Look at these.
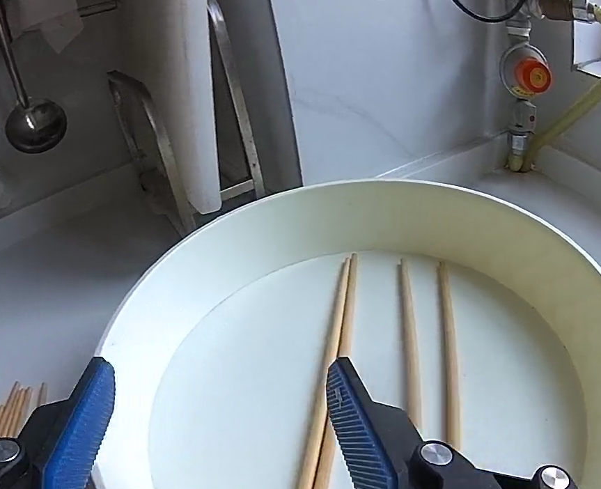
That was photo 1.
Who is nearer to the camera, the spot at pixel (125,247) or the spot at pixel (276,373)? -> Comparing how far the spot at pixel (125,247) and the spot at pixel (276,373) are from the camera, the nearer is the spot at pixel (276,373).
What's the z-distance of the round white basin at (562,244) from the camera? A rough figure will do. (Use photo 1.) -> The distance from the camera to the round white basin at (562,244) is 236 millimeters.
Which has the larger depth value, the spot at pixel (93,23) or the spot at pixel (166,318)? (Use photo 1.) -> Of the pair the spot at pixel (93,23) and the spot at pixel (166,318), the one farther out is the spot at pixel (93,23).
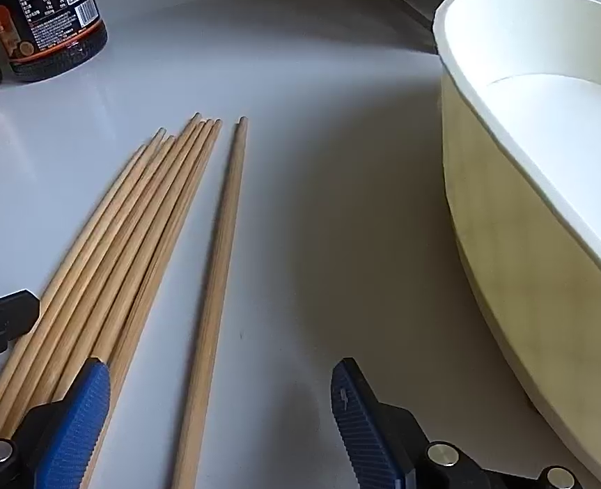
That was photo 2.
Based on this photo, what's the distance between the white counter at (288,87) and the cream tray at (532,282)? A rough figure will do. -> As the crow flies, the white counter at (288,87) to the cream tray at (532,282) is 214 millimeters.
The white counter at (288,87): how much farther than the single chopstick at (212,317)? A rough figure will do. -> How much farther the white counter at (288,87) is than the single chopstick at (212,317) from the camera: 114 millimeters.
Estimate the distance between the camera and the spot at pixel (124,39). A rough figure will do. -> The image puts the spot at pixel (124,39) at a depth of 362 millimeters.
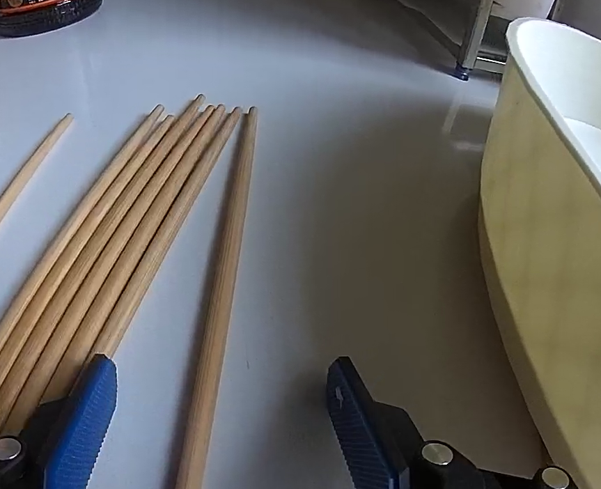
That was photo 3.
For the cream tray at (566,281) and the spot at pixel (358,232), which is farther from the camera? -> Between the cream tray at (566,281) and the spot at pixel (358,232), the more distant from the lens is the spot at pixel (358,232).
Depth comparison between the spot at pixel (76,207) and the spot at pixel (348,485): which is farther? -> As for the spot at pixel (76,207) and the spot at pixel (348,485), the farther away is the spot at pixel (76,207).
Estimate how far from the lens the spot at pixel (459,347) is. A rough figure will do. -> From where the picture was taken, the spot at pixel (459,347) is about 143 millimeters away.
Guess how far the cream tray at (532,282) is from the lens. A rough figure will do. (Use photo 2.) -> The camera is separated from the cream tray at (532,282) by 97 millimeters.
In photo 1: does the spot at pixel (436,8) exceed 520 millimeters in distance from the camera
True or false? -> false
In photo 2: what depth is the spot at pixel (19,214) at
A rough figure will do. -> Along the camera's viewing axis, the spot at pixel (19,214) is 203 millimeters out.
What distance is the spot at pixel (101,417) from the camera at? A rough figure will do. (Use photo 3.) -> Seen from the camera, the spot at pixel (101,417) lies at a depth of 97 millimeters.
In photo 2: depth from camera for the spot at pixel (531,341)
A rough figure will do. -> The spot at pixel (531,341) is at a depth of 106 millimeters.
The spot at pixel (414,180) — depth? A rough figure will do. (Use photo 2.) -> The image puts the spot at pixel (414,180) at a depth of 204 millimeters.
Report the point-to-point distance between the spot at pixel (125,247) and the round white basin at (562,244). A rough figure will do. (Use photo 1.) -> The vector from the spot at pixel (125,247) to the round white basin at (562,244) has a length of 403 millimeters.
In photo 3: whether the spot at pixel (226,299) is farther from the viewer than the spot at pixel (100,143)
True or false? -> false
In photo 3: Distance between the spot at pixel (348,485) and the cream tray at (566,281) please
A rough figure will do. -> In the real scene, the spot at pixel (348,485) and the cream tray at (566,281) are separated by 80 millimeters, point to point.
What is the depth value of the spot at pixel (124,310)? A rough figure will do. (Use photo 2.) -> The image puts the spot at pixel (124,310) at a depth of 157 millimeters.
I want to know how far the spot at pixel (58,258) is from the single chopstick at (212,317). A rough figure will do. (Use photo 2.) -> The distance of the spot at pixel (58,258) from the single chopstick at (212,317) is about 89 millimeters.
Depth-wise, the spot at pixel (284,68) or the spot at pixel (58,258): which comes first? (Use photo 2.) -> Of the spot at pixel (58,258) and the spot at pixel (284,68), the one nearer the lens is the spot at pixel (58,258).
